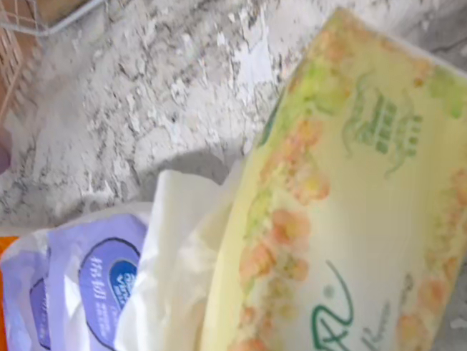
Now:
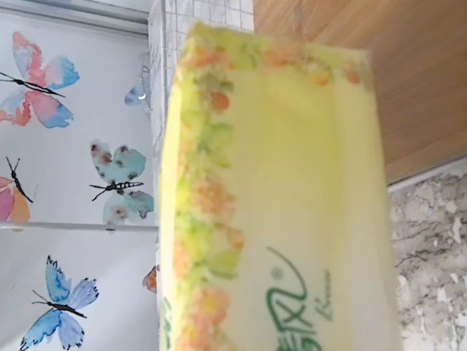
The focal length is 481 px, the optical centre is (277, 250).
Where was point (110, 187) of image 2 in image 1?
out of view
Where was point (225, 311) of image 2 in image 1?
moved
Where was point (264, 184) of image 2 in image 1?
moved
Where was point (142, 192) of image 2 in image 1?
out of view
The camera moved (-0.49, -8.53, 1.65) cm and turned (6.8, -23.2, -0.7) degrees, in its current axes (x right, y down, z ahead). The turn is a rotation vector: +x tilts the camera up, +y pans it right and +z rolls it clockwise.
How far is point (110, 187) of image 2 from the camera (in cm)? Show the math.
In image 1: out of view, so can't triangulate
Depth ≈ 81.7 cm
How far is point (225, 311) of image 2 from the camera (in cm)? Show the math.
In image 1: it moved, so can't triangulate
Depth ≈ 7.4 cm
